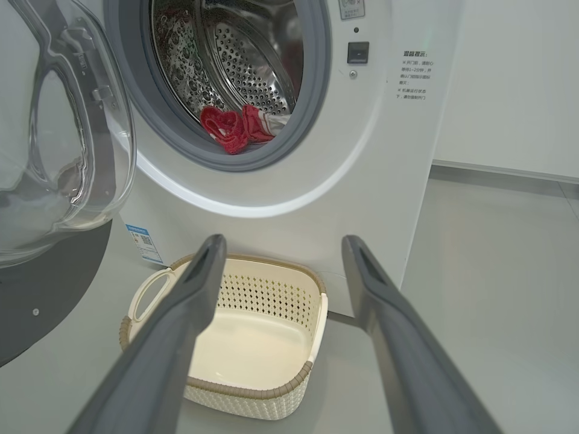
the spot at pixel [539, 18] depth value (m): 0.622
distance camera to the spot at pixel [322, 18] (m): 0.286
dist the spot at pixel [131, 305] to the spot at pixel [491, 345] (m): 0.575
depth of the spot at pixel [131, 305] (m): 0.406
camera-to-spot at pixel [284, 54] distance (m): 0.631
estimated depth of the spot at pixel [421, 245] (m): 0.706
